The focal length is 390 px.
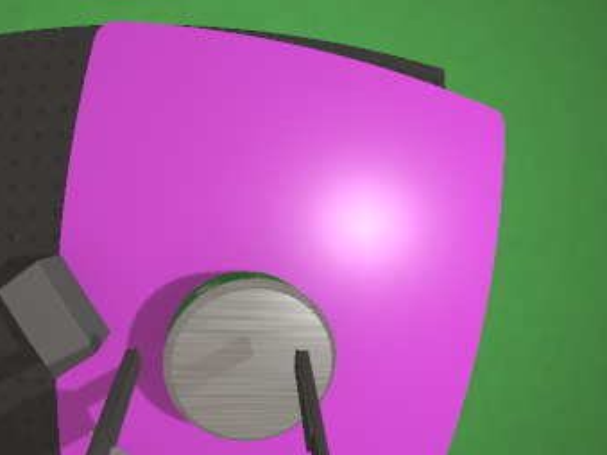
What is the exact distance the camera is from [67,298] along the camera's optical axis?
6.01 inches

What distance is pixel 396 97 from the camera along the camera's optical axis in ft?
0.749

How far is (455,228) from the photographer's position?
0.794 ft

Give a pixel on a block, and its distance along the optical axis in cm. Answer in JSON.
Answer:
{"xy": [54, 314], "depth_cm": 14.4}

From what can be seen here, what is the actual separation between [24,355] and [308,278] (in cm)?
17.0

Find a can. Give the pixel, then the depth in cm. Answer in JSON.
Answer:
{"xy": [246, 355], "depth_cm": 17.0}

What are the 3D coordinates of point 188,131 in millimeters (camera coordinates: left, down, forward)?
(59, -51, 194)

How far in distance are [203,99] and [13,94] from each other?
0.362 ft

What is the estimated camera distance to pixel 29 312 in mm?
140

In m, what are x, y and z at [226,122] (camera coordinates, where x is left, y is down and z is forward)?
(0.040, -0.056, 0.200)

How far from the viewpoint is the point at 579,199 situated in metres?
1.209

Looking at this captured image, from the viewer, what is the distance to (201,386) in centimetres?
16.4

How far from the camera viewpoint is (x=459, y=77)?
3.394ft

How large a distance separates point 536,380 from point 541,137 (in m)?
0.842

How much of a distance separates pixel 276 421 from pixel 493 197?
201 millimetres

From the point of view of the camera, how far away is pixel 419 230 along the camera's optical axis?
234 millimetres
